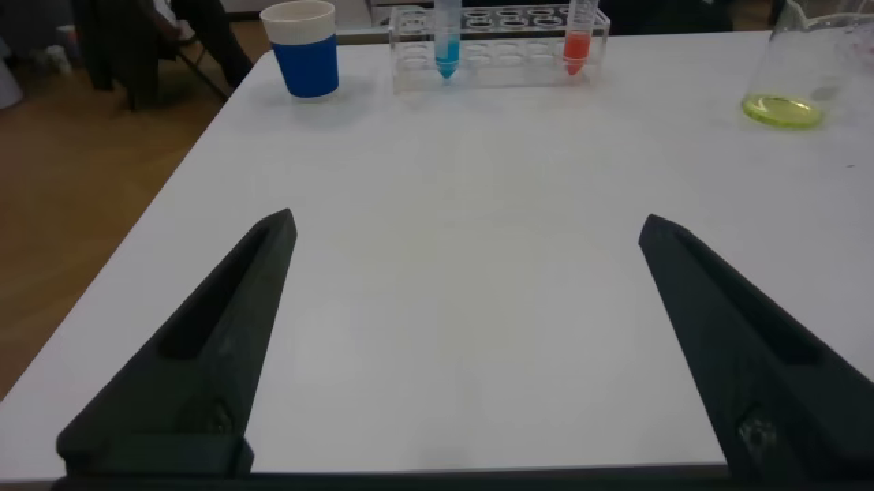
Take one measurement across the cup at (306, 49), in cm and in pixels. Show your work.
True span ~ 6.4 cm
Edges: (275, 52), (336, 47)
Apparent span = sqrt((336 - 275)**2 + (52 - 47)**2) = 61 px
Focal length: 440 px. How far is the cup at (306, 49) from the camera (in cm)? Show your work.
Distance = focal length * true span / apparent span = 440 * 6.4 / 61 = 46.2 cm
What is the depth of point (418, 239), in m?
0.331
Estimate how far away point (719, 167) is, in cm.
38.7
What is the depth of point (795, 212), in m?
0.341
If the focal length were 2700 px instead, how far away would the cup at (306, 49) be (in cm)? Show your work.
Distance = focal length * true span / apparent span = 2700 * 6.4 / 61 = 283.3 cm
